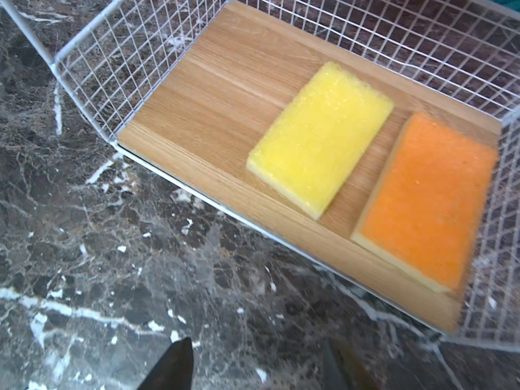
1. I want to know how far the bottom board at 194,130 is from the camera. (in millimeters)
About 226 millimeters.
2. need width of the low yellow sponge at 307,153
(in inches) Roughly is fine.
About 3 inches.
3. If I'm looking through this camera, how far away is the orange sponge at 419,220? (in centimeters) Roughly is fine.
About 19 centimeters.
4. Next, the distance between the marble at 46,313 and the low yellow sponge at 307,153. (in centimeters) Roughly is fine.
About 22 centimeters.
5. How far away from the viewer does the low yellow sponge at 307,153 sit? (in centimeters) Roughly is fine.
About 20 centimeters.
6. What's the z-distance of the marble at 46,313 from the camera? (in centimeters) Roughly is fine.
About 19 centimeters.
